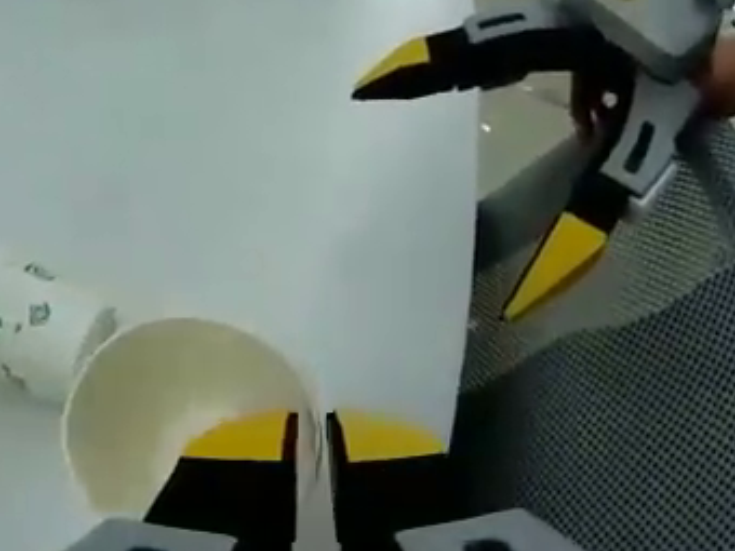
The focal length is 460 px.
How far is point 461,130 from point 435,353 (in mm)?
201

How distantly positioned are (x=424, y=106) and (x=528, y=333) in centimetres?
20.9

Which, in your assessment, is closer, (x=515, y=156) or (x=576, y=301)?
(x=576, y=301)

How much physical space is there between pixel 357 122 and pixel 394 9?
22.4cm

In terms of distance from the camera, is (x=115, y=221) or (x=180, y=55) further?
(x=180, y=55)

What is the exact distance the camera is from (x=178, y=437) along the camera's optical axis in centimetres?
13.3

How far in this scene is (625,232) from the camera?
0.805 ft

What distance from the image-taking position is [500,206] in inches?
12.62

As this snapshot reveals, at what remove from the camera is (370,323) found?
0.26m

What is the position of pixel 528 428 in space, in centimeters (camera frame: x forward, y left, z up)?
(25.9, -9.9, -9.6)

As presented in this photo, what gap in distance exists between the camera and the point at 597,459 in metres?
0.21

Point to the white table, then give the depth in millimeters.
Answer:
(212, 68), 348 millimeters

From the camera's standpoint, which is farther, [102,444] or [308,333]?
[308,333]

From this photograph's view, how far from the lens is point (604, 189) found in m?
0.17

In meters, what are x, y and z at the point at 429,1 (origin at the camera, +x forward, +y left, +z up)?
(0.499, -0.087, 0.339)

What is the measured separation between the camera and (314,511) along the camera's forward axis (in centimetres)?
20.2

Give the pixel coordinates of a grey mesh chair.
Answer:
(645, 435)

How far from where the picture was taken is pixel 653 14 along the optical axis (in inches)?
5.35

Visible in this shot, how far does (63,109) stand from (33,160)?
0.06 m
